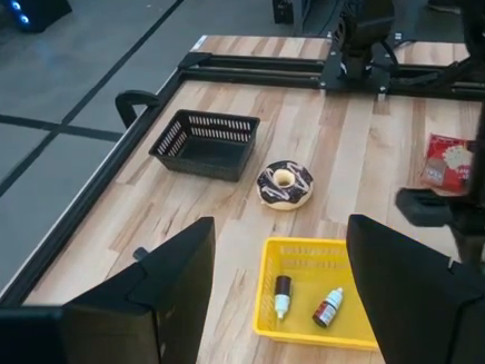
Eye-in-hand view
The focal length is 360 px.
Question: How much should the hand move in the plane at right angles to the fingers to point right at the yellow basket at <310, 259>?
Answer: right by 2.4 inches, down by 8.1 inches

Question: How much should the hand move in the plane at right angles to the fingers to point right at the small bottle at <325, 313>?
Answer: right by 2.8 inches, down by 9.3 inches

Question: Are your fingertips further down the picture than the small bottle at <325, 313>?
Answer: no

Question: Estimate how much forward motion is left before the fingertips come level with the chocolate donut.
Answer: 15.7 inches

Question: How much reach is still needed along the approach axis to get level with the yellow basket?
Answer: 11.2 inches

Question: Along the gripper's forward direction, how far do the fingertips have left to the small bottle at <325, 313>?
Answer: 8.9 inches

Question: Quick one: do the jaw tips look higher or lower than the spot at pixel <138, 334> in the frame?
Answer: higher

